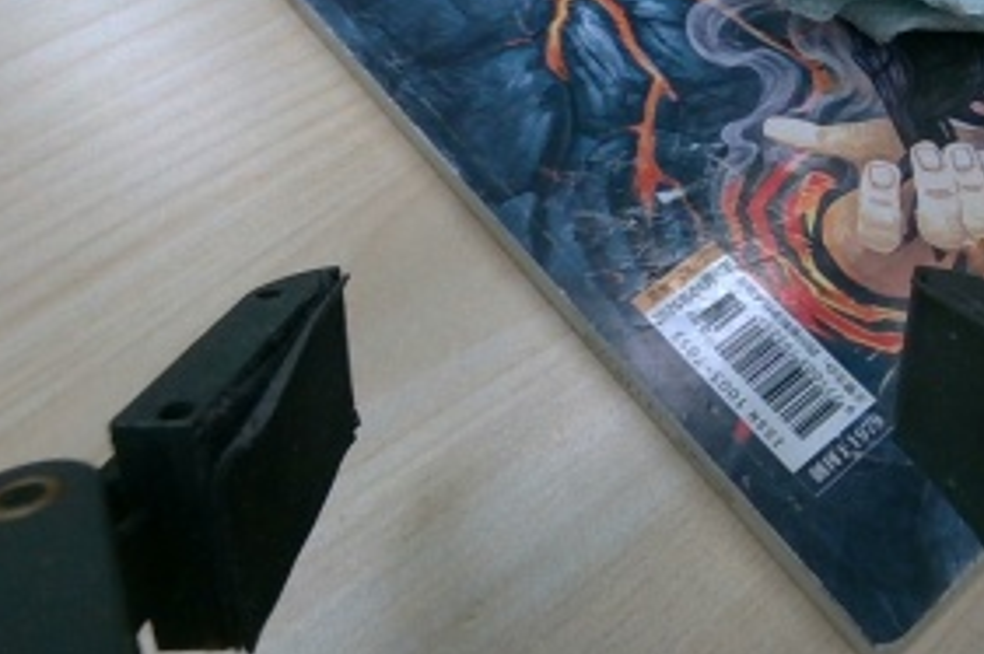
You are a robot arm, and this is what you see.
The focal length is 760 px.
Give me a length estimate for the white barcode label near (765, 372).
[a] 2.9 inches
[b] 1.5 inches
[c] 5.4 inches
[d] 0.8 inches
[b] 1.5 inches
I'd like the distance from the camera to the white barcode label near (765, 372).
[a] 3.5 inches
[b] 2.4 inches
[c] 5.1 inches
[c] 5.1 inches
